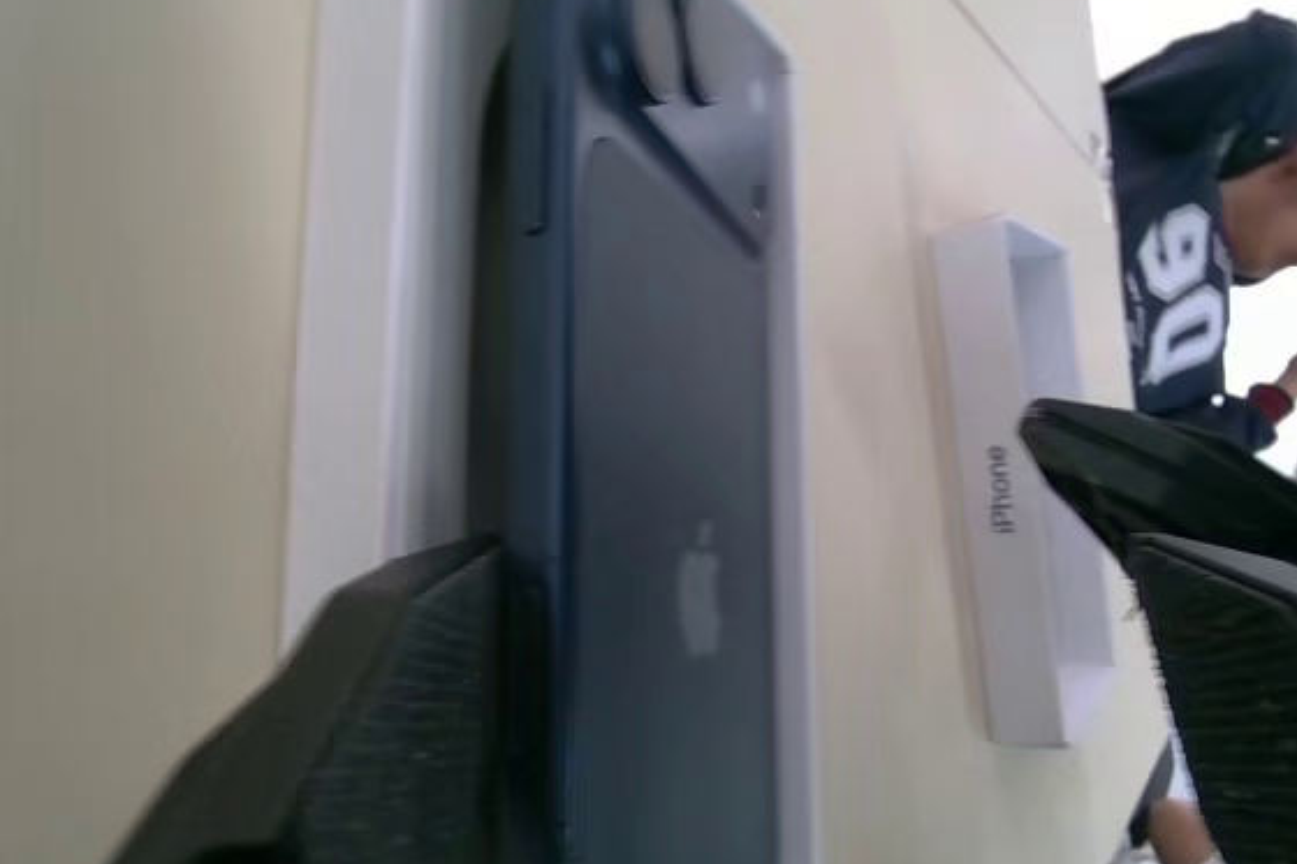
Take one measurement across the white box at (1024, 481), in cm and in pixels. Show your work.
True span ≈ 19.1 cm
Endpoints: (992, 218), (1057, 745)
Span in pixels = √((1057 - 992)² + (745 - 218)²) = 531 px
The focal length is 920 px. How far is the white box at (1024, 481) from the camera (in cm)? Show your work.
Depth = focal length × true span / span in pixels = 920 × 19.1 / 531 = 33.1 cm
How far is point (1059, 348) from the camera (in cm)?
39.9
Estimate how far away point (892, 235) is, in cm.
30.9
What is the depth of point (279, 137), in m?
0.109
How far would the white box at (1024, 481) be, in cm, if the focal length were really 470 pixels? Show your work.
Depth = focal length × true span / span in pixels = 470 × 19.1 / 531 = 16.9 cm
